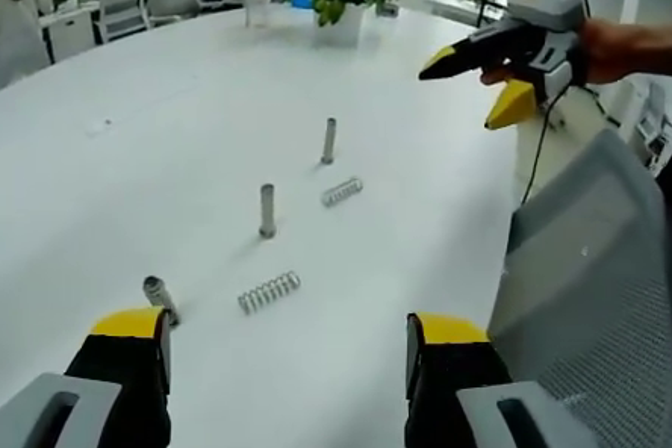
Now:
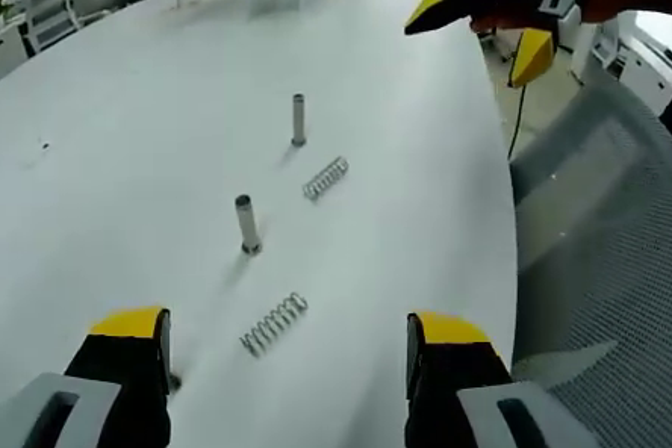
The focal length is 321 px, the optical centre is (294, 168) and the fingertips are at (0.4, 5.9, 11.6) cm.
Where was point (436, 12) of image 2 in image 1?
[449, 63]
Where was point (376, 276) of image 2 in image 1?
[365, 274]
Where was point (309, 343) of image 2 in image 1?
[294, 313]
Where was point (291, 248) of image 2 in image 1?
[301, 241]
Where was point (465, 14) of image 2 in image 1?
[475, 66]
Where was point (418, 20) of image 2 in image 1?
[432, 68]
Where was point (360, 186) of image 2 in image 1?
[372, 204]
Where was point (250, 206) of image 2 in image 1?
[272, 195]
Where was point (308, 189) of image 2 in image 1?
[324, 197]
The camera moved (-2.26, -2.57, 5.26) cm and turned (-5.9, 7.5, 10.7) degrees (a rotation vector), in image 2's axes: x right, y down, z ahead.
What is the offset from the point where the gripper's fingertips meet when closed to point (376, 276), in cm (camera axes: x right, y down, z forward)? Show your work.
Match in image 1: (365, 274)
Lens distortion: small
Without the rotation = (365, 274) rotated by (5.9, -7.5, -10.7) degrees = (335, 226)
Disparity in y = 226 - 276 = -50 px
Pixels from centre = 226 - 168 = 58 px
Depth = (focal length * move down - pixels from centre * move ahead) / disparity = (321 * (-2.57) - 58 * 5.26) / (-50) = (-824.97 - 305.08) / (-50) = -1130.05 / (-50) = 22.6 cm
Right of the camera ≈ 6.1 cm
Down from the camera ≈ 8.1 cm
Offset = (right, down, depth) - fingertips = (6.1, 8.1, 22.6) - (0.4, 5.9, 11.6) = (5.7, 2.2, 11.0) cm
If I closed now, would that point be between the fingertips? no
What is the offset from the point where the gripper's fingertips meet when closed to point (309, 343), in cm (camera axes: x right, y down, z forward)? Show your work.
Match in image 1: (294, 313)
Lens distortion: too large to triangulate
Depth ≈ 19.4 cm
Right of the camera ≈ 1.0 cm
Down from the camera ≈ 11.9 cm
Offset = (right, down, depth) - fingertips = (1.0, 11.9, 19.4) - (0.4, 5.9, 11.6) = (0.6, 6.0, 7.8) cm
If I closed now, would that point be between the fingertips? no
